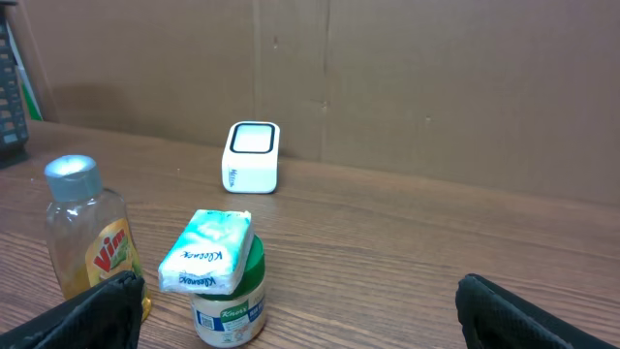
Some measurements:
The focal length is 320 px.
The along-axis distance from the fingertips to the bottle works out to 120 millimetres.
From the hand camera's perspective, the jar at (229, 315) is offset from the gripper centerline by 136 millimetres down.
The Kleenex pack is positioned to the gripper's left.
Centering the tool tip on the jar at (229, 315) calls for a sideways translation of 63 millimetres left.
